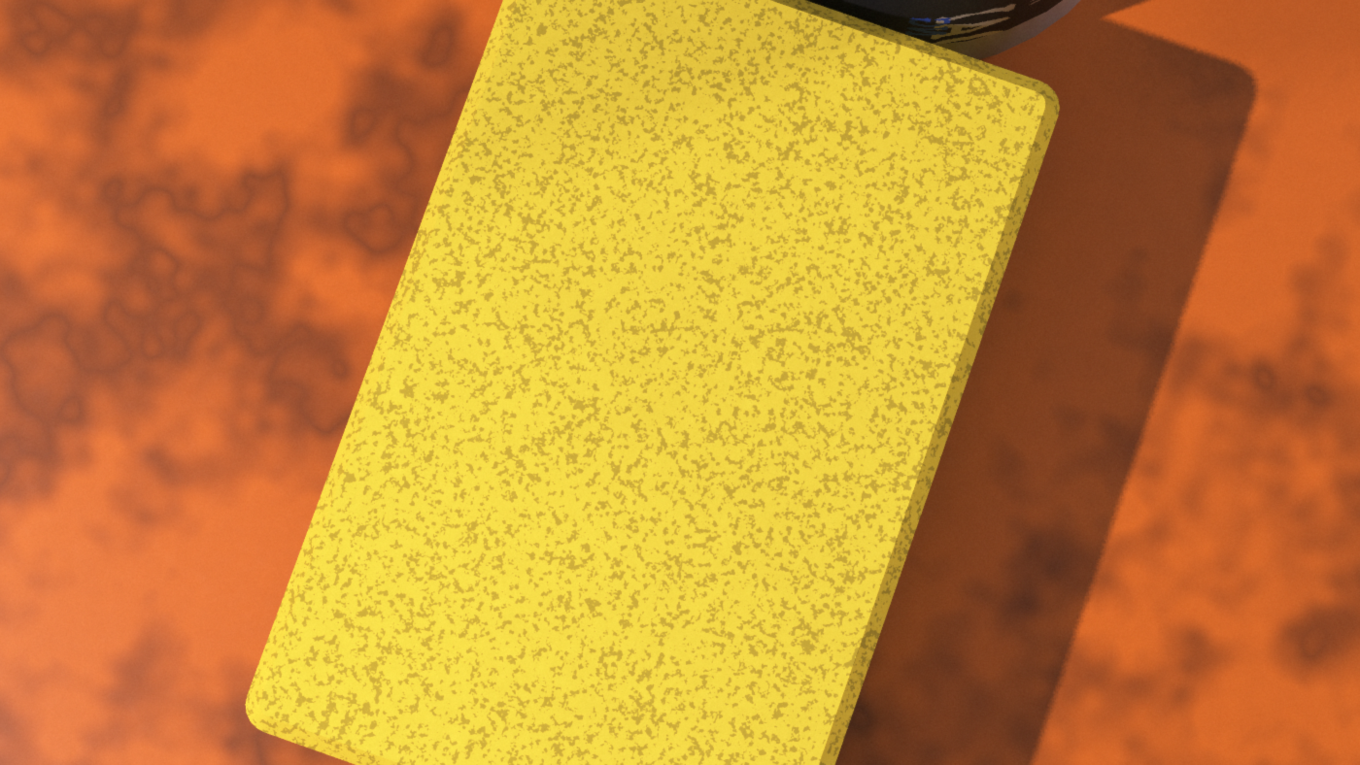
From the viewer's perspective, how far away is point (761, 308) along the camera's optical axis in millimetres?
436

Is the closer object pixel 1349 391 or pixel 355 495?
pixel 355 495

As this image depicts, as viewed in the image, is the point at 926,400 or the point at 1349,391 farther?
the point at 1349,391

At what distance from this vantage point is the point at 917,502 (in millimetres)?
434

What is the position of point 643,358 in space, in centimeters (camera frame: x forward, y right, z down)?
(43.5, -0.5, -0.3)

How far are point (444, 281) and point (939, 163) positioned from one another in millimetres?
65

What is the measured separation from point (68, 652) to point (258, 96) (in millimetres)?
82

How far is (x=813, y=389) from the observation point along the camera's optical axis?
0.434 meters

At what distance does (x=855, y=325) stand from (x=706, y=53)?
40 millimetres

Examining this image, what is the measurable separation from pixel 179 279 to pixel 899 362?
0.106 meters

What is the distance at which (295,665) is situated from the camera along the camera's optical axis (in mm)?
430

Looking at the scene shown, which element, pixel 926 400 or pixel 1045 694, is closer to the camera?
pixel 926 400

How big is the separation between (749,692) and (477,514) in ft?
0.135

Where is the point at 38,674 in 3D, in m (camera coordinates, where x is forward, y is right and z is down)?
(0.468, -0.088, 0.040)

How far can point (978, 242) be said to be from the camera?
0.437 meters

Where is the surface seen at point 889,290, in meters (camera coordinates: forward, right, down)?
(0.436, 0.027, -0.012)

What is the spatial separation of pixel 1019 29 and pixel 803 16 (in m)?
0.042

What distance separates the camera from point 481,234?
1.434 ft

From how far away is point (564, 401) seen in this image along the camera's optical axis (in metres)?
0.434

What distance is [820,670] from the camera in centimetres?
43.0

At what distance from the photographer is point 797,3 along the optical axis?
0.442 meters
